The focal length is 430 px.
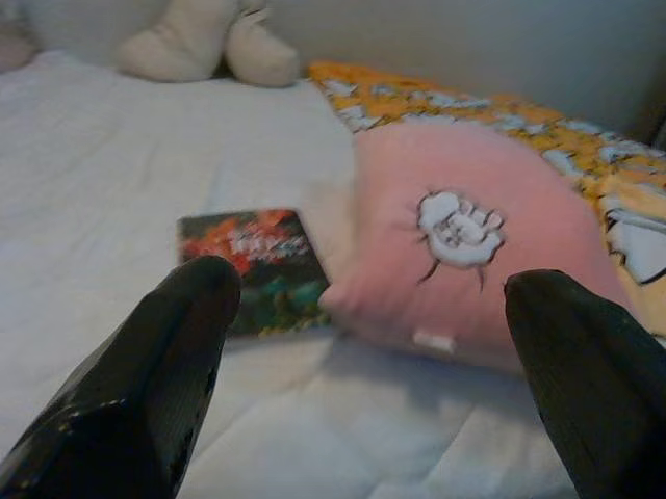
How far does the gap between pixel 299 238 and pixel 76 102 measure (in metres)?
0.649

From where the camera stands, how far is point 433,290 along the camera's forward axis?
11.85 inches

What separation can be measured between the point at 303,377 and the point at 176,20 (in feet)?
3.383

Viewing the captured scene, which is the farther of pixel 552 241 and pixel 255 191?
pixel 255 191

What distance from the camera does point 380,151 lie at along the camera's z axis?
1.523 ft

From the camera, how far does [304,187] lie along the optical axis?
0.617 meters

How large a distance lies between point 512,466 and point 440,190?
227 mm

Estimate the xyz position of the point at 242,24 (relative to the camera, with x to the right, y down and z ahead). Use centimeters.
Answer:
(-24.1, -57.0, 106.6)

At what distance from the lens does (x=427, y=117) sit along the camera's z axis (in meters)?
1.005

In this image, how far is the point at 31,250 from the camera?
0.414 metres

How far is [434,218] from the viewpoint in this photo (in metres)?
0.334

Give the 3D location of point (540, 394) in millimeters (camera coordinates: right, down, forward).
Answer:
(42, 30, 88)

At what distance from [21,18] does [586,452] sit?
1.429m

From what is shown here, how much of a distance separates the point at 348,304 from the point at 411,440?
4.68 inches

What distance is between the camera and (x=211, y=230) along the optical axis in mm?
462

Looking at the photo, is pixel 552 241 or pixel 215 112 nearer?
pixel 552 241

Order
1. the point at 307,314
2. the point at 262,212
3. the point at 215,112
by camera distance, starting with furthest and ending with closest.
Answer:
the point at 215,112, the point at 262,212, the point at 307,314

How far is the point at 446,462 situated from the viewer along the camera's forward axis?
318 millimetres

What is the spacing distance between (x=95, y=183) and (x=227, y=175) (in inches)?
6.74

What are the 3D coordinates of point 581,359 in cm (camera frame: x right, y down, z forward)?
(4.1, 1.8, 7.2)

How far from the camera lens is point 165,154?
0.657 metres

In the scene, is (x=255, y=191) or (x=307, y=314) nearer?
(x=307, y=314)

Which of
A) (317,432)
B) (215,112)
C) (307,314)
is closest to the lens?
(317,432)
